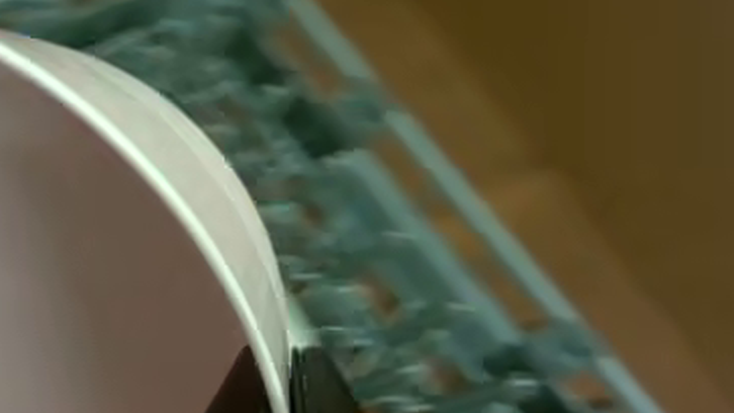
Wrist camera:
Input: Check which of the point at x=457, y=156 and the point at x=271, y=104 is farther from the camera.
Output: The point at x=457, y=156
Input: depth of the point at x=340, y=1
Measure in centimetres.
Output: 59.4 cm
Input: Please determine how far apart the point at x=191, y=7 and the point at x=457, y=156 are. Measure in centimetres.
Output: 27.7 cm
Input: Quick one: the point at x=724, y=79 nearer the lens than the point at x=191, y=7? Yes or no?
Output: No
